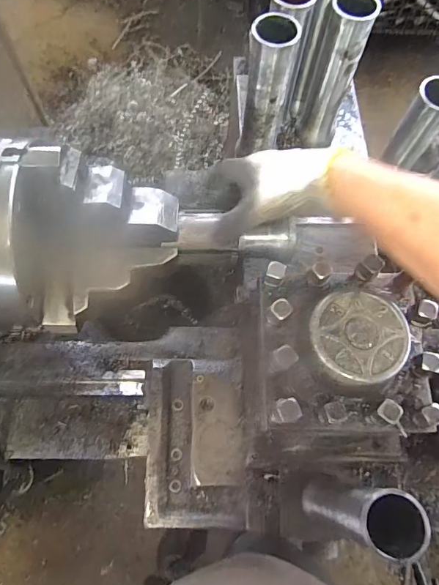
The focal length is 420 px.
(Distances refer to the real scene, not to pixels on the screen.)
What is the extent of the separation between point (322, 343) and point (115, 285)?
0.22 meters

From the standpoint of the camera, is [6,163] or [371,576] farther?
[371,576]

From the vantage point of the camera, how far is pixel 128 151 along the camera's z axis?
1106mm

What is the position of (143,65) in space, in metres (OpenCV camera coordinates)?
(-0.288, -0.855, 1.603)

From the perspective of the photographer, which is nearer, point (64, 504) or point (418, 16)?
point (64, 504)

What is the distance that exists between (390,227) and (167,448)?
1.207ft

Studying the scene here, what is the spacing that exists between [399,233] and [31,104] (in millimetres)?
814

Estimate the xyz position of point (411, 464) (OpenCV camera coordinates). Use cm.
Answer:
(23.6, 21.2, 52.6)

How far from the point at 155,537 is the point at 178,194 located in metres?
1.06

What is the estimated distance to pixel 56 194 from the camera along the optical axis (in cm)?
40.2

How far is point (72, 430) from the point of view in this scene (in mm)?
611

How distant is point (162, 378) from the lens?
1.813 ft

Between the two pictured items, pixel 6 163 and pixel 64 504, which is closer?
pixel 6 163

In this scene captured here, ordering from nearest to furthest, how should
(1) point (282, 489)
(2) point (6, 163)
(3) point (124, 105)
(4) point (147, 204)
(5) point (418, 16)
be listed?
(2) point (6, 163) < (4) point (147, 204) < (1) point (282, 489) < (3) point (124, 105) < (5) point (418, 16)

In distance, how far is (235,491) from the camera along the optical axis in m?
0.51

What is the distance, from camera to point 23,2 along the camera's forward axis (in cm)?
191.6

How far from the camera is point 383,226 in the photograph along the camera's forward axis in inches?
13.35

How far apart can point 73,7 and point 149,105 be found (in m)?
1.28

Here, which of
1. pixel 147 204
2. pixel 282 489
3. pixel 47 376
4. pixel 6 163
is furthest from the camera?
pixel 47 376

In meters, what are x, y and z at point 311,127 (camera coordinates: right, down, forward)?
(0.129, -0.232, 0.602)

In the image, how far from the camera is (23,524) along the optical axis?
1225 millimetres

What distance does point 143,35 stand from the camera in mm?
1895
